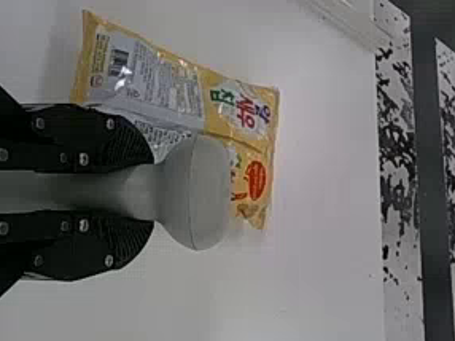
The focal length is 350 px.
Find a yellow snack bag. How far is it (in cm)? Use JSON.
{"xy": [136, 80], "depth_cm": 33.2}
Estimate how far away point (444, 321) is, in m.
2.009
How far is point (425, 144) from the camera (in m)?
2.217
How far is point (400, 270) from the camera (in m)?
1.843
